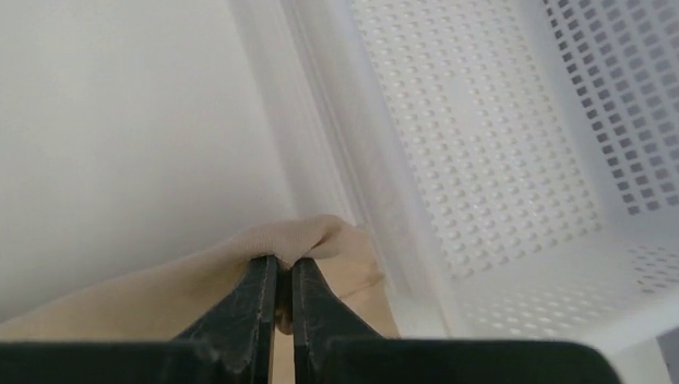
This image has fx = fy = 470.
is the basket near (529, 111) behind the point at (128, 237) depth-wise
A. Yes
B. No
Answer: A
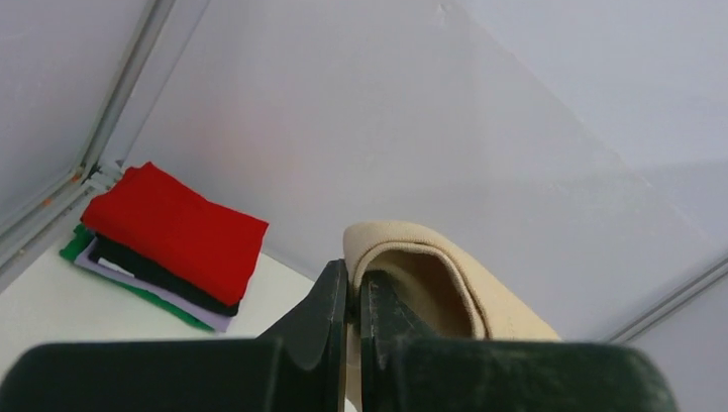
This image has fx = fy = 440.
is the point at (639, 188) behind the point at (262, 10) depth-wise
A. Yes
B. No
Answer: A
